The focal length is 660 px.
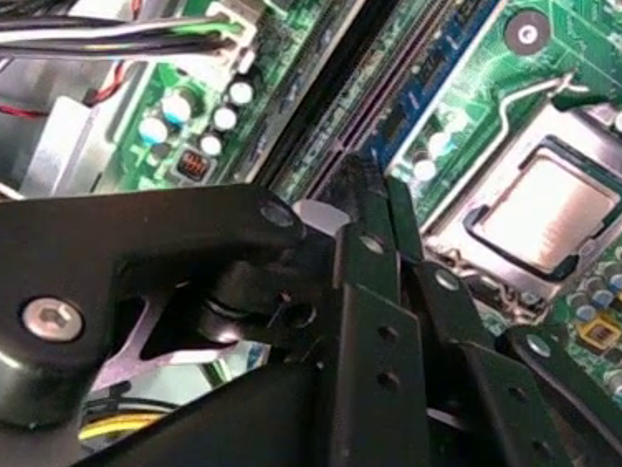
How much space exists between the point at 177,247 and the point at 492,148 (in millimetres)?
117

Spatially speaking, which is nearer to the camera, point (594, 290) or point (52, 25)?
point (52, 25)

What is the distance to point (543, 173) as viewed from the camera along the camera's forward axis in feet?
0.614

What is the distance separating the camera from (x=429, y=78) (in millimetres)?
179

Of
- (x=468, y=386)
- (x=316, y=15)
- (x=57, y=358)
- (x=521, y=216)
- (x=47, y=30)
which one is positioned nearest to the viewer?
(x=57, y=358)

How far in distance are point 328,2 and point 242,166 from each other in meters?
0.049

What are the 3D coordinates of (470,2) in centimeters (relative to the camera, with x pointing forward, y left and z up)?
(16.8, -4.1, 5.9)

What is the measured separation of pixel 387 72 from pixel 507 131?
3.8cm

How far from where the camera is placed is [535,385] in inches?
3.95

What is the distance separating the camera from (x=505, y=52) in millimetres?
176

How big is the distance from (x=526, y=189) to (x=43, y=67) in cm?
15.0

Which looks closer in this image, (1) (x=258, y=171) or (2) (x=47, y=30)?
(2) (x=47, y=30)

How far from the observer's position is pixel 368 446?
0.073 m

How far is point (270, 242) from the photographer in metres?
0.113

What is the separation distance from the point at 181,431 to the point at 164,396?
7.87 inches

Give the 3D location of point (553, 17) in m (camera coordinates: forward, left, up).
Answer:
(0.170, -0.063, 0.056)

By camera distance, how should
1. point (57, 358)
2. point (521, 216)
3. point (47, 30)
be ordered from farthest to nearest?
point (521, 216) → point (47, 30) → point (57, 358)

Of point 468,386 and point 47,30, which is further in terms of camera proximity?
point 47,30

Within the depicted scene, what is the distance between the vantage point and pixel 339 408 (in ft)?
0.256

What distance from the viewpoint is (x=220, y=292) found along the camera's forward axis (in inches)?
4.38

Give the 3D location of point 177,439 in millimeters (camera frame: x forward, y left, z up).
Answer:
(72, 15, -23)

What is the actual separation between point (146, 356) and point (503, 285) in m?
0.134

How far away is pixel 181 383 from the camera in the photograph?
0.259 m
